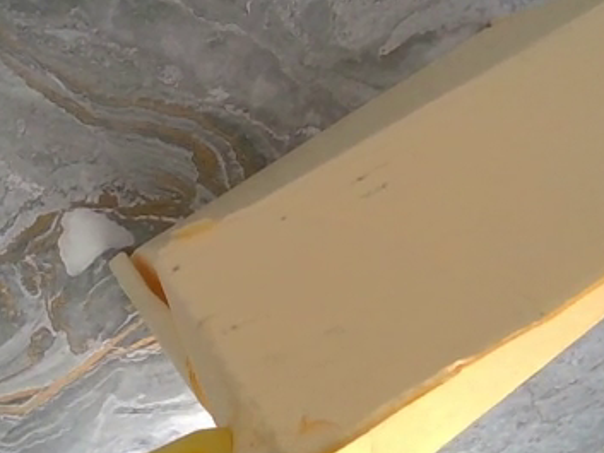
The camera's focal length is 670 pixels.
whether the spot at 165,154 is farther from the viewer than the paper box at 471,250
Reply YES or NO.
Answer: YES.
Could you estimate how far the spot at 79,94 is from the camera, in cm?
Answer: 18.5
So how far away from us is the spot at 341,50 in this picture, in cm?
Answer: 21.5
What's the depth to the spot at 313,14, in cm?
Answer: 21.0
